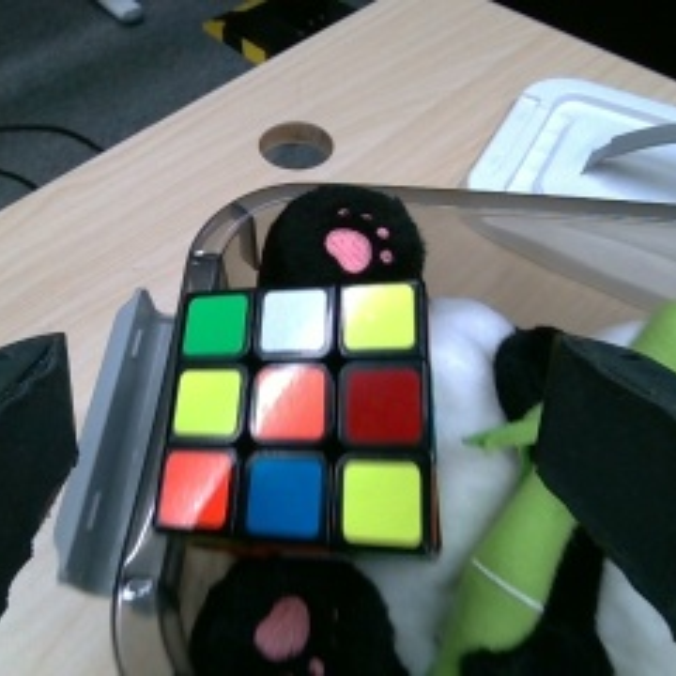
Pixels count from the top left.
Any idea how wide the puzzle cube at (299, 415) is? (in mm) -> roughly 60 mm
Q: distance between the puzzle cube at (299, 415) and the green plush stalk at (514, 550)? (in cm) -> roughly 6.6 cm
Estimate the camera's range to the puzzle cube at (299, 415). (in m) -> roughly 0.140 m
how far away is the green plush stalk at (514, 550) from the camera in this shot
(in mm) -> roughly 152 mm
